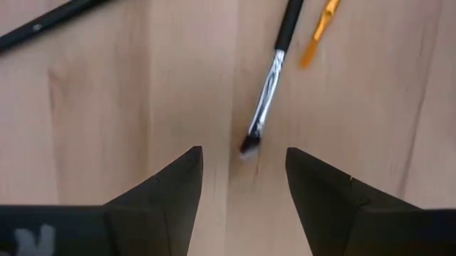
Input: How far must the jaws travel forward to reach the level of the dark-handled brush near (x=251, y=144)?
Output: About 1.2 cm, forward only.
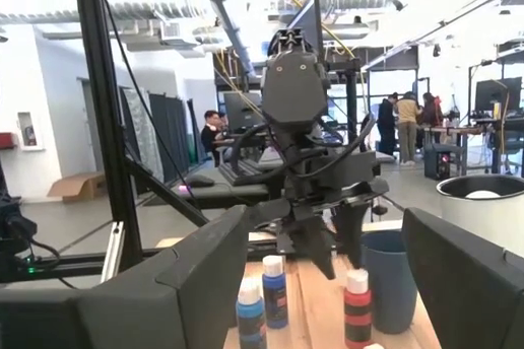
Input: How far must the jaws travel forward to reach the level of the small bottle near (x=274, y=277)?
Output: About 27.8 cm, forward only.
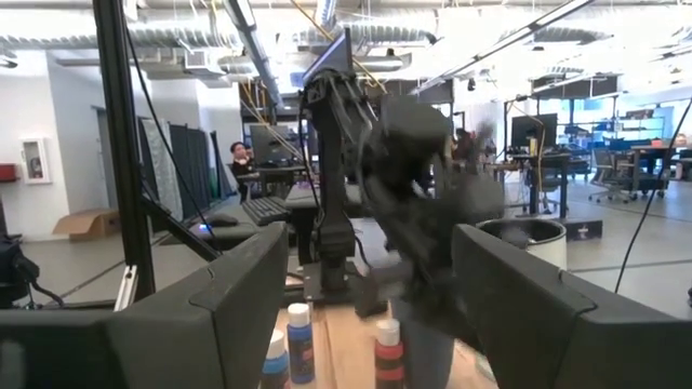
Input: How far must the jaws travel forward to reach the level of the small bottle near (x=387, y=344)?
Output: About 21.8 cm, forward only.
